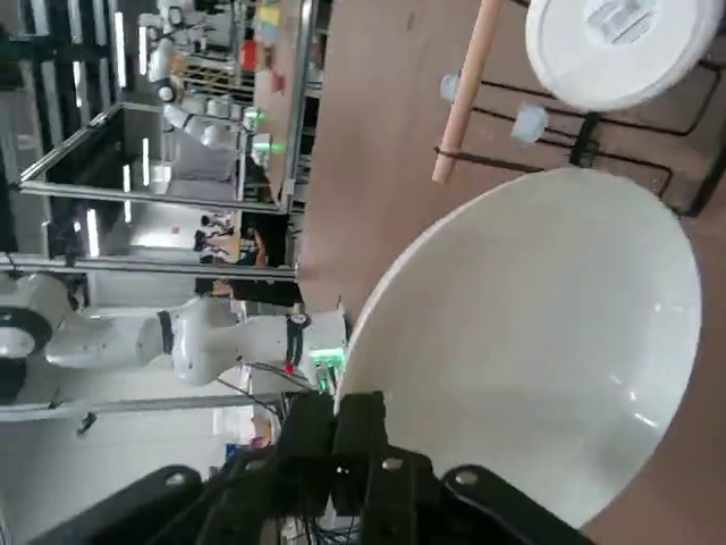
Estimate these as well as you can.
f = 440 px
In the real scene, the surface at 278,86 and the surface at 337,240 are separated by 1.62 metres, point to point.
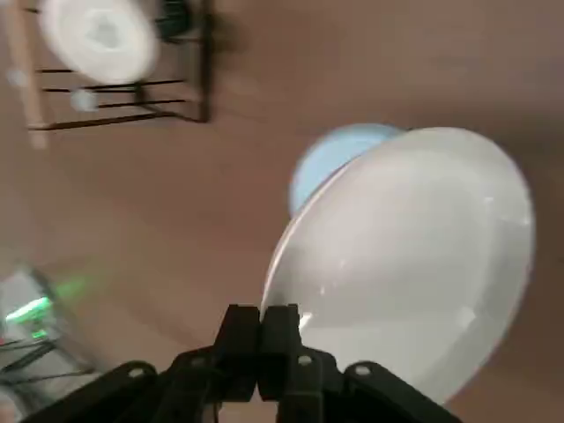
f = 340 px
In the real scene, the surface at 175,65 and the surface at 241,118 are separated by 0.11 metres, point to point.
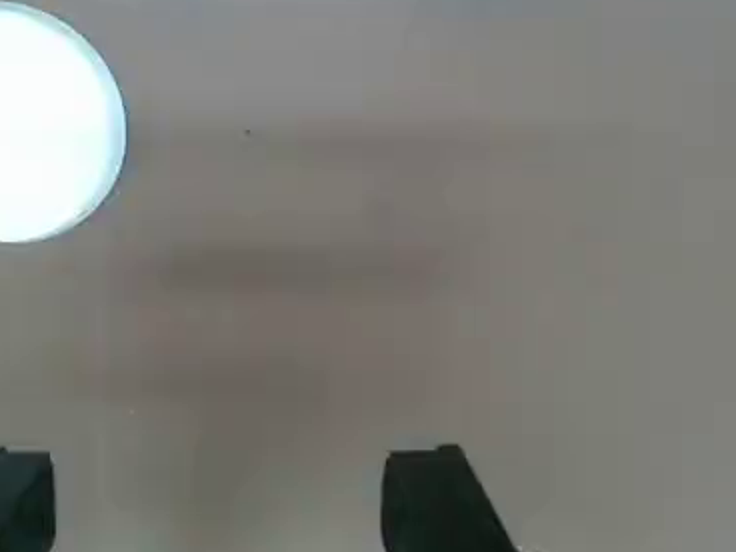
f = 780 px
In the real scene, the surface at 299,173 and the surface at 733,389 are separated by 0.43 metres, point to point.
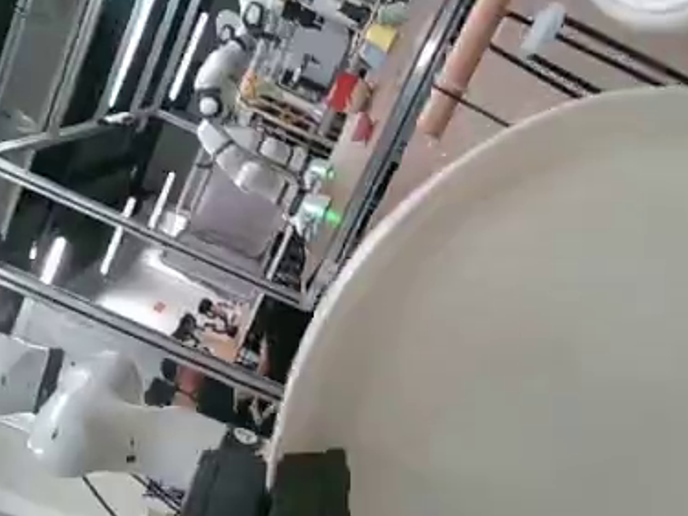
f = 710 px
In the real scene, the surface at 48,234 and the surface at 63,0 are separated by 3.03 metres, point to point.
